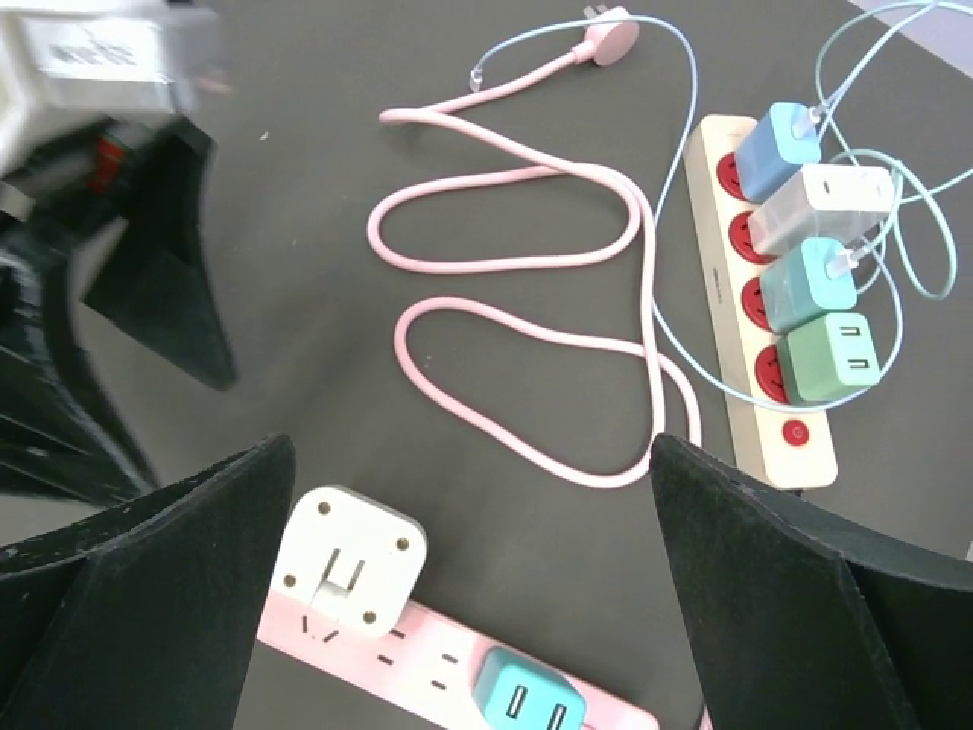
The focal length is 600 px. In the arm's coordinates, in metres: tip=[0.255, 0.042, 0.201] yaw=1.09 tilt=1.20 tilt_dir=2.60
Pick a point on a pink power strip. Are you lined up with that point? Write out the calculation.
Pink power strip: at (420, 668)
Going straight down, the gripper lands at: (423, 516)
Gap right in the image ≈ -0.001 m
Gap up in the image ≈ -0.074 m
Image right, in the arm's axes = (cos(yaw), sin(yaw)) = (cos(1.09), sin(1.09)) = (0.462, 0.887)
Image up, in the arm's axes = (-sin(yaw), cos(yaw)) = (-0.887, 0.462)
Move = gap right × image right + gap up × image up = -0.001 × (0.462, 0.887) + (-0.074) × (-0.887, 0.462) = (0.065, -0.035) m
Goal = tip + move = (0.255, 0.042) + (0.065, -0.035) = (0.320, 0.007) m
Length of the move = √(0.065² + (-0.035)²) = 0.074 m
Lined up (within 0.02 m)? 0.074 ≥ 0.02, so no
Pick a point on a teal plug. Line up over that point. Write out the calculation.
Teal plug: at (798, 289)
Going straight down, the gripper lands at: (423, 516)
Gap right in the image ≈ 0.199 m
Gap up in the image ≈ 0.118 m
Image right, in the arm's axes = (cos(yaw), sin(yaw)) = (cos(1.09), sin(1.09)) = (0.462, 0.887)
Image up, in the arm's axes = (-sin(yaw), cos(yaw)) = (-0.887, 0.462)
Move = gap right × image right + gap up × image up = 0.199 × (0.462, 0.887) + 0.118 × (-0.887, 0.462) = (-0.013, 0.231) m
Goal = tip + move = (0.255, 0.042) + (-0.013, 0.231) = (0.242, 0.273) m
Length of the move = √((-0.013)² + 0.231²) = 0.231 m
Lined up already (within 0.02 m)? 0.231 ≥ 0.02, so no
